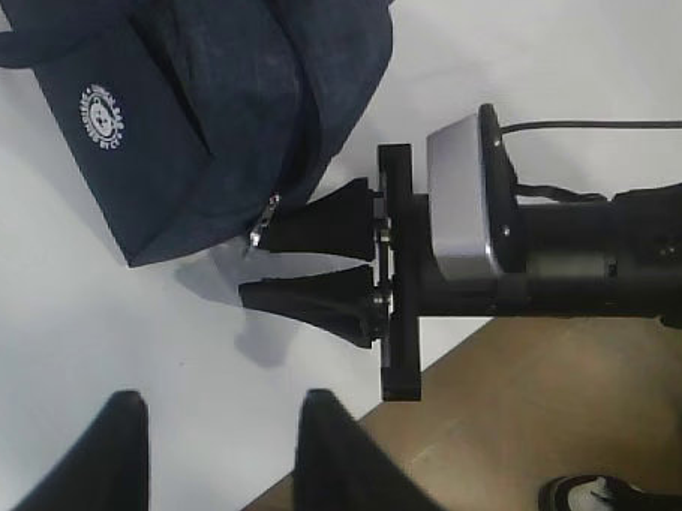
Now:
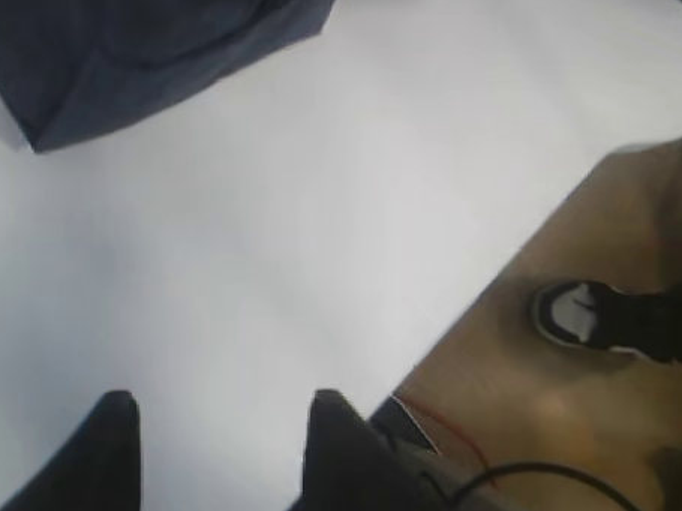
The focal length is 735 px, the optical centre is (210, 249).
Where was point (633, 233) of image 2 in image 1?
[656, 436]
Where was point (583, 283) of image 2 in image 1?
[601, 477]
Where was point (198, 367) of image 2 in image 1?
[200, 410]
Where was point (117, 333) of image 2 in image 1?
[150, 380]
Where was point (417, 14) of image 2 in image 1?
hidden
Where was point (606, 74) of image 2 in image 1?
hidden
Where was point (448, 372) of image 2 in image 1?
out of view
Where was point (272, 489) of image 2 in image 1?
[239, 500]
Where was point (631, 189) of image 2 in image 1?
[654, 394]
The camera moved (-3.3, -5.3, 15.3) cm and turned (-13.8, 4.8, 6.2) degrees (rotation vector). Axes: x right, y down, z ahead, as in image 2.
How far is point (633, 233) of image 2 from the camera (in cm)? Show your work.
Match in image 1: (656, 436)
Lens distortion: small
Without the rotation = (656, 436) rotated by (13.8, -4.8, -6.2) degrees = (574, 209)
Parallax in x = 574 - 633 = -59 px
Pixels from centre = 574 - 210 = 364 px
Depth = (focal length * move right - pixels from centre * move ahead) / parallax = (735 * (-3.3) - 364 * 15.3) / (-59) = (-2425.5 - 5569.2) / (-59) = -7994.7 / (-59) = 135.5 cm
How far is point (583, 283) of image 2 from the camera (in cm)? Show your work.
Match in image 1: (601, 477)
Lens distortion: small
Without the rotation = (601, 477) rotated by (13.8, -4.8, -6.2) degrees = (524, 252)
Parallax in x = 524 - 583 = -59 px
Pixels from centre = 524 - 210 = 314 px
Depth = (focal length * move right - pixels from centre * move ahead) / parallax = (735 * (-3.3) - 314 * 15.3) / (-59) = (-2425.5 - 4804.2) / (-59) = -7229.7 / (-59) = 122.5 cm
